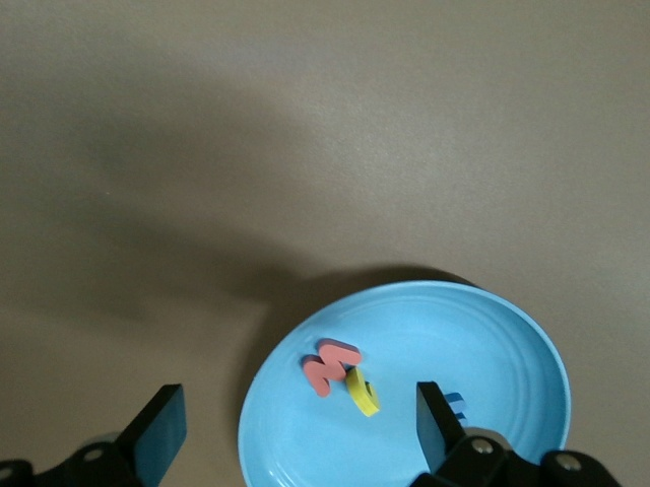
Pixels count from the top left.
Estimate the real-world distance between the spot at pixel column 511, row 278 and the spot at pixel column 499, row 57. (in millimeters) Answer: 123
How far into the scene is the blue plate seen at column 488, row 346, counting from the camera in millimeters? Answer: 237
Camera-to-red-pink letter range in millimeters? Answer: 225
